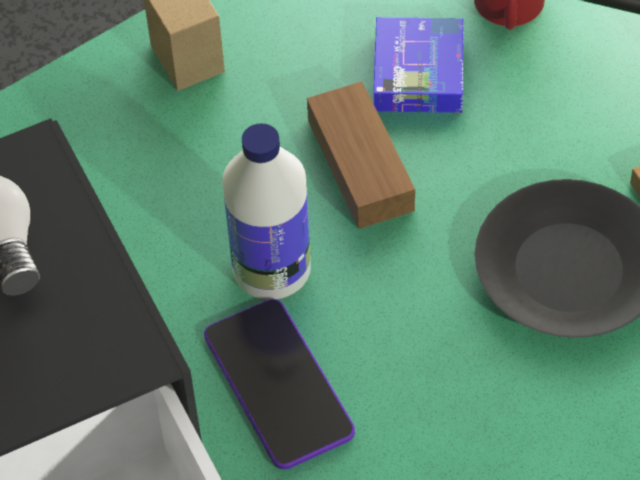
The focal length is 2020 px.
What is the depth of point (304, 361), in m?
1.679
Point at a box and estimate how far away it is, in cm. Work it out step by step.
Position in the image: (418, 65)
Endpoints: (374, 64), (462, 65)
Size in the image = sqrt((462 - 374)^2 + (65 - 64)^2) = 88 px
Real size ≈ 8.0 cm
Distance from the camera = focal length * real size / size in the image = 2020 * 8.0 / 88 = 183.6 cm
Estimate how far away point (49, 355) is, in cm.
123.8
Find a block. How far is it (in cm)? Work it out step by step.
Position in the image: (361, 155)
Endpoints: (331, 168), (390, 141)
Size in the image = sqrt((390 - 331)^2 + (168 - 141)^2) = 65 px
Real size ≈ 5.7 cm
Distance from the camera = focal length * real size / size in the image = 2020 * 5.7 / 65 = 177.1 cm
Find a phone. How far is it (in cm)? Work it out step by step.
Position in the image: (279, 384)
Endpoints: (241, 404), (316, 362)
Size in the image = sqrt((316 - 241)^2 + (404 - 362)^2) = 86 px
Real size ≈ 7.2 cm
Distance from the camera = focal length * real size / size in the image = 2020 * 7.2 / 86 = 169.1 cm
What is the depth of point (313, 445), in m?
1.634
